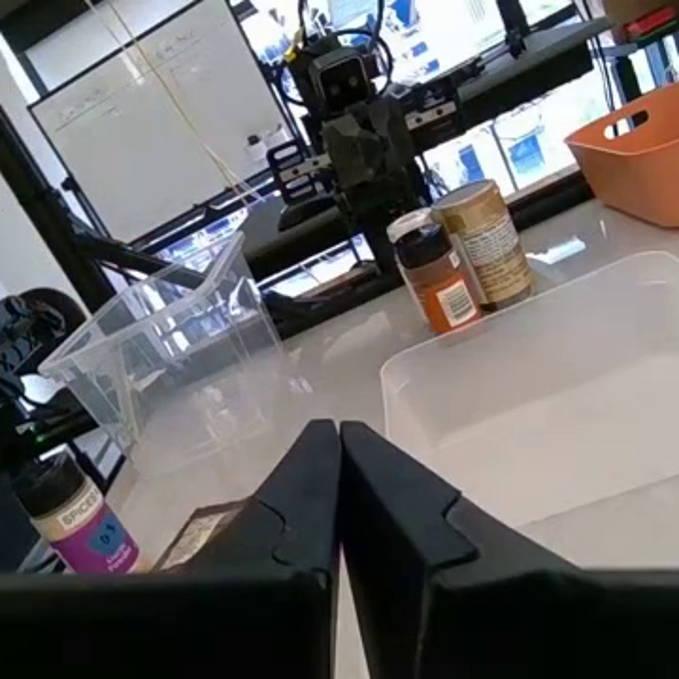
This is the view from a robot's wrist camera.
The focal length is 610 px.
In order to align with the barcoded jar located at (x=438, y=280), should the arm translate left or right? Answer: right
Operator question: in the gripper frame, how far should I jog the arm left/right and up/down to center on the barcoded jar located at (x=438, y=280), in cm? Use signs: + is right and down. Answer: (11.5, 7.6)
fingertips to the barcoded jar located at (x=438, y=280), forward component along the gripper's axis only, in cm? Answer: 39.5
